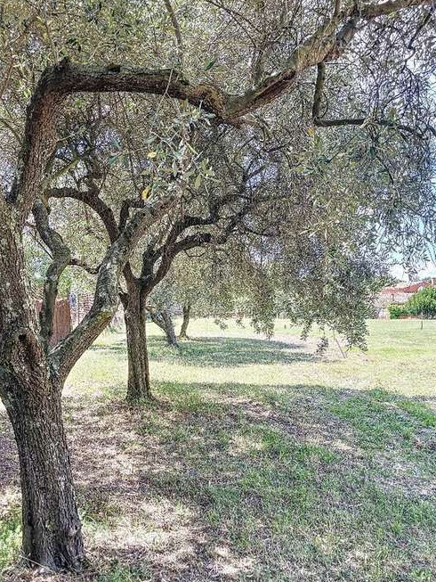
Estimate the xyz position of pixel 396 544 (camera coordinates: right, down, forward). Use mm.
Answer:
(1377, 1955, 3531)

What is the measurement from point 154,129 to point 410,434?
575 centimetres

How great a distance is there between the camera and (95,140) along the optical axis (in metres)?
5.10

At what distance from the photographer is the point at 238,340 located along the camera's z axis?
2273cm

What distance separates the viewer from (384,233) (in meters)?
4.10

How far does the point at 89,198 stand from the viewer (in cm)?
608

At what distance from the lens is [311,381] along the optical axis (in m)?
11.3

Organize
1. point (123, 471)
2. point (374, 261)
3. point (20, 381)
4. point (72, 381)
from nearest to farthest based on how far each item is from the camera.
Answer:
point (20, 381) < point (123, 471) < point (374, 261) < point (72, 381)

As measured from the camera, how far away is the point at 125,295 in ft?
24.7

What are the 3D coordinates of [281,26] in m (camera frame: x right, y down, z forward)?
(0.47, -1.96, 3.38)

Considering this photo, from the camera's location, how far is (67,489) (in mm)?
2757

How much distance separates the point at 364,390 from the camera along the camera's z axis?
34.4ft

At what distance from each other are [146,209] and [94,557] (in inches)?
94.9

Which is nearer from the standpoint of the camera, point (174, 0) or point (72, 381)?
point (174, 0)

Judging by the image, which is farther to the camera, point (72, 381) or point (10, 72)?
point (72, 381)

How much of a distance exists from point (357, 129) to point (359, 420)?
5.68 metres

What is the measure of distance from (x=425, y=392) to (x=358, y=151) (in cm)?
847

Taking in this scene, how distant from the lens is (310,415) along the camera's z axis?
25.5 feet

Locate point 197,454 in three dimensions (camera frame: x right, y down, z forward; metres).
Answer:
(-0.25, 1.94, 5.33)

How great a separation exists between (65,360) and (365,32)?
10.2 ft

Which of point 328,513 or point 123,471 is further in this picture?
point 123,471

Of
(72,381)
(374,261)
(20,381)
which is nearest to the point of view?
(20,381)

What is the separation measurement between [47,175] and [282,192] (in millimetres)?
2887
